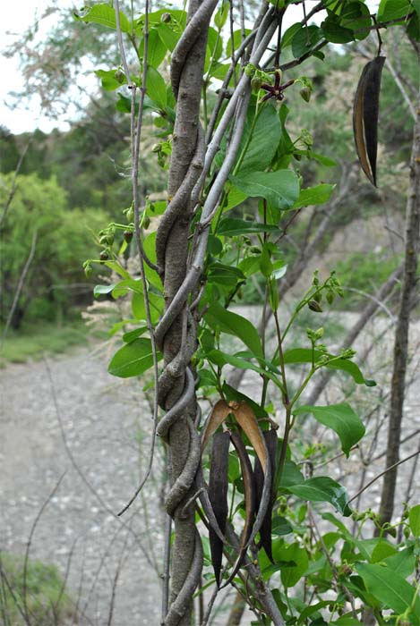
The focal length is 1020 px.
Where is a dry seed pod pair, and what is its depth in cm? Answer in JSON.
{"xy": [249, 478], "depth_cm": 68.7}
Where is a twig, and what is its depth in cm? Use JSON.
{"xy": [30, 544], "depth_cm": 115.2}
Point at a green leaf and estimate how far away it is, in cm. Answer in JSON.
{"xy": [333, 365], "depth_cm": 75.1}
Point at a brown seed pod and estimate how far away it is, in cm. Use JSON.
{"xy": [219, 497], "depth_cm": 68.3}
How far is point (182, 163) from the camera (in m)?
0.683
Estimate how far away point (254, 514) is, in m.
0.690
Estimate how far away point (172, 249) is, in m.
0.685
